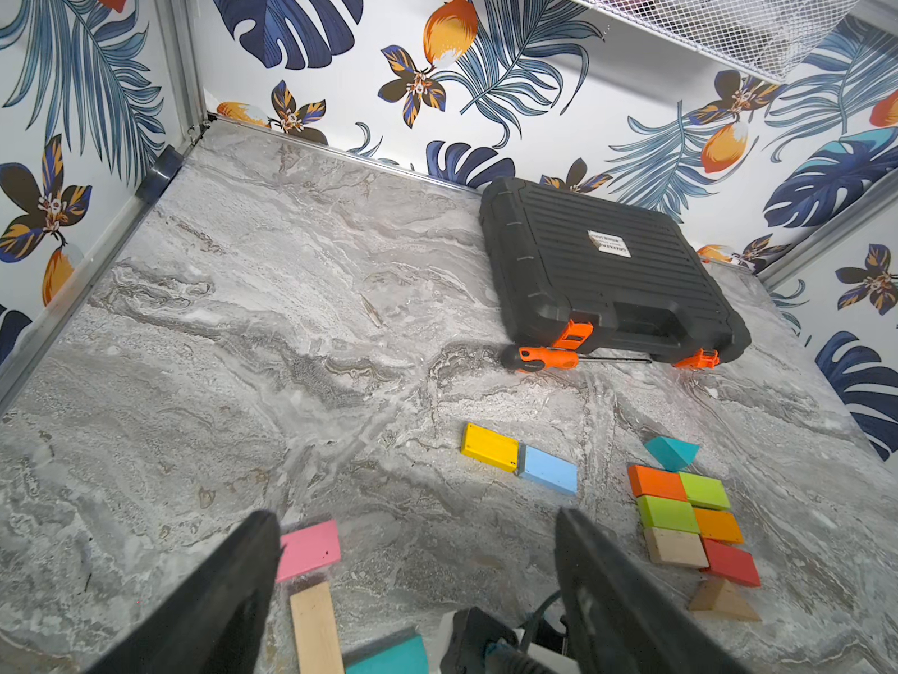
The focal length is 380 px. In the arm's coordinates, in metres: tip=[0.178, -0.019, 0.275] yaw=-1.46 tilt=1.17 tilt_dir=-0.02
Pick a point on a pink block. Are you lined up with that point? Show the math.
Pink block: at (312, 546)
Spot straight below the gripper: (321, 608)
Offset right in the picture ≈ -0.014 m
Offset up in the picture ≈ 0.039 m
Picture right, in the arm's axes = (cos(yaw), sin(yaw)) = (cos(-1.46), sin(-1.46)) = (0.111, -0.994)
Picture up, in the arm's axes = (-sin(yaw), cos(yaw)) = (0.994, 0.111)
Move = offset right × picture right + offset up × picture up = -0.014 × (0.111, -0.994) + 0.039 × (0.994, 0.111) = (0.037, 0.018) m
Target = tip + move = (0.178, -0.019) + (0.037, 0.018) = (0.215, -0.001) m
Distance to move = √(0.037² + 0.018²) = 0.041 m
Lined up (within 0.02 m)? 0.041 ≥ 0.02, so no
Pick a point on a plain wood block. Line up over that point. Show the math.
Plain wood block: at (312, 605)
Spot straight below the gripper: (321, 608)
Offset right in the picture ≈ -0.007 m
Offset up in the picture ≈ 0.002 m
Picture right, in the arm's axes = (cos(yaw), sin(yaw)) = (cos(-1.46), sin(-1.46)) = (0.111, -0.994)
Picture up, in the arm's axes = (-sin(yaw), cos(yaw)) = (0.994, 0.111)
Move = offset right × picture right + offset up × picture up = -0.007 × (0.111, -0.994) + 0.002 × (0.994, 0.111) = (0.001, 0.007) m
Target = tip + move = (0.178, -0.019) + (0.001, 0.007) = (0.179, -0.012) m
Distance to move = √(0.001² + 0.007²) = 0.007 m
Lined up to begin with (within 0.02 m)? 0.007 < 0.02, so yes
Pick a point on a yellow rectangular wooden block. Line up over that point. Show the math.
Yellow rectangular wooden block: at (488, 445)
Spot straight below the gripper: (321, 608)
Offset right in the picture ≈ 0.154 m
Offset up in the picture ≈ 0.133 m
Picture right, in the arm's axes = (cos(yaw), sin(yaw)) = (cos(-1.46), sin(-1.46)) = (0.111, -0.994)
Picture up, in the arm's axes = (-sin(yaw), cos(yaw)) = (0.994, 0.111)
Move = offset right × picture right + offset up × picture up = 0.154 × (0.111, -0.994) + 0.133 × (0.994, 0.111) = (0.149, -0.138) m
Target = tip + move = (0.178, -0.019) + (0.149, -0.138) = (0.327, -0.157) m
Distance to move = √(0.149² + (-0.138)²) = 0.203 m
Lined up to begin with (within 0.02 m)? 0.203 ≥ 0.02, so no
